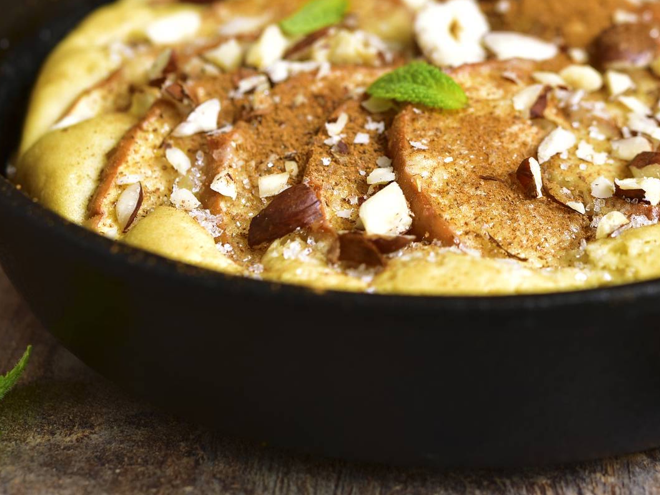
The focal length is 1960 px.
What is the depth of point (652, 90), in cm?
39.4
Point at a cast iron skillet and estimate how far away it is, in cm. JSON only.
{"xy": [427, 341], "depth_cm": 31.3}
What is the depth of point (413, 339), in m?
0.31
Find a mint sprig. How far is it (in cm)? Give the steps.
Position in the image: (419, 87)
Opposite edges: (370, 83), (466, 92)
Span in pixels = √((466 − 370)² + (92 − 83)²) = 96 px
True span ≈ 1.8 cm
Depth = focal length × true span / span in pixels = 1960 × 1.8 / 96 = 36.8 cm
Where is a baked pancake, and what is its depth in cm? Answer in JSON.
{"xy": [485, 99], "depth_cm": 38.1}
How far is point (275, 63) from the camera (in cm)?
39.2
